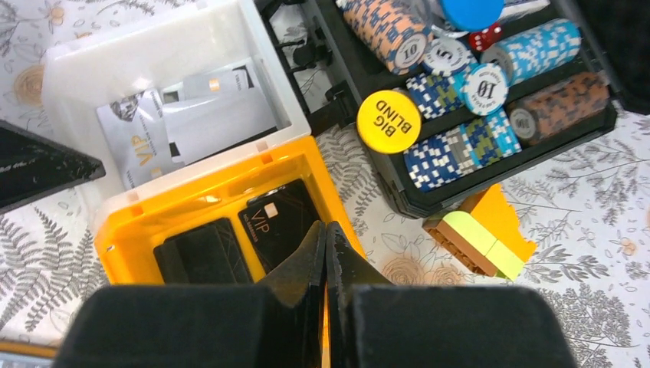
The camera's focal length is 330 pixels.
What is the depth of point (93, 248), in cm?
27.8
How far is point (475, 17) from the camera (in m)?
0.25
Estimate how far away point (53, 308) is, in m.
0.27
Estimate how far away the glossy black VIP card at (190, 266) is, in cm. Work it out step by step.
Real span ≈ 6.6 cm
Edge pixels: (163, 277), (240, 248)
Span in the image = √((240 - 163)² + (277 - 248)²) = 82 px
Distance from the camera = focal length × real span / span in the image = 330 × 6.6 / 82 = 26.6 cm
